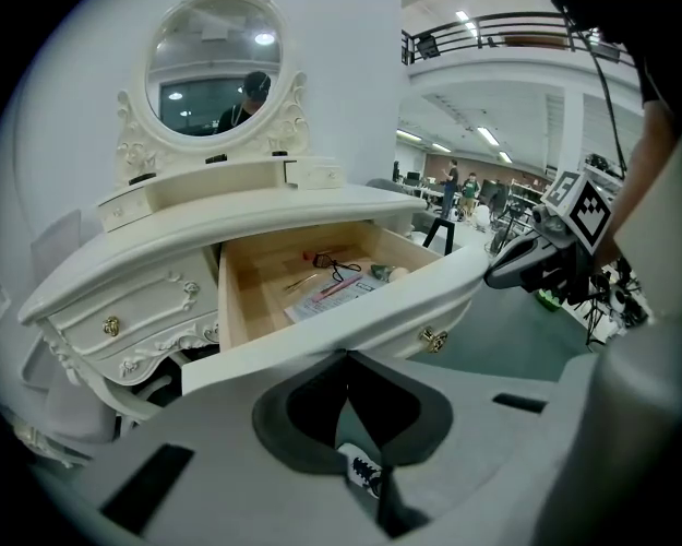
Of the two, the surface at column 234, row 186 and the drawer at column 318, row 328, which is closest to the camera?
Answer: The drawer at column 318, row 328 is closest.
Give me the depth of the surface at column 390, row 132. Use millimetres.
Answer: It's about 667 millimetres away.
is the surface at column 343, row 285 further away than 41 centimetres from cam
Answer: No
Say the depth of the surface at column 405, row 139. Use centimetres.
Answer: Close to 405.9 centimetres.
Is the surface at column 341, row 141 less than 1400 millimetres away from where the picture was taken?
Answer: Yes
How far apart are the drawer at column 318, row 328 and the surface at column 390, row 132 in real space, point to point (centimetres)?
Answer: approx 97.1 centimetres
